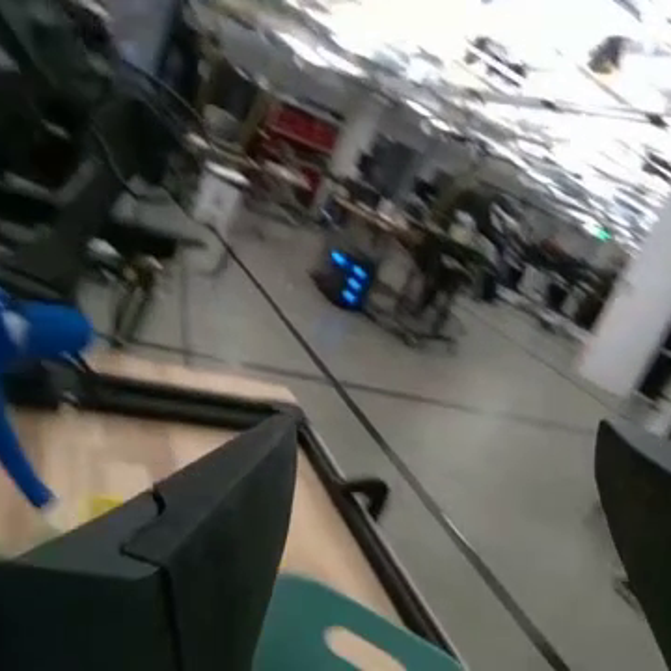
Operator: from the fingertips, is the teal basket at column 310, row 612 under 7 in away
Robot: No.
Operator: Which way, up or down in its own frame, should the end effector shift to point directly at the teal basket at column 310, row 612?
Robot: Down.
